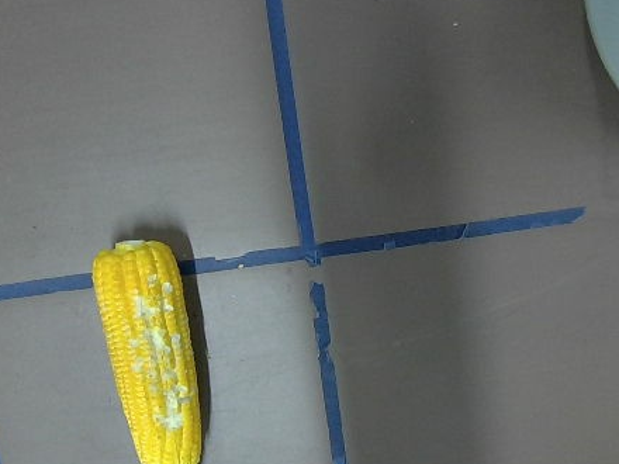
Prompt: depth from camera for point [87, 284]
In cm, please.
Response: 43.6 cm, roughly.

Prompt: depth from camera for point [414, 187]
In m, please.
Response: 0.427 m or so.

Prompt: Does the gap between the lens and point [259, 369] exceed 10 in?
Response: Yes

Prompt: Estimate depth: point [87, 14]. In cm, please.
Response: About 40.5 cm from the camera.

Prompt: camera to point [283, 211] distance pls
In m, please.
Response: Roughly 0.429 m from the viewpoint.

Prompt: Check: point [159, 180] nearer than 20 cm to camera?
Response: No

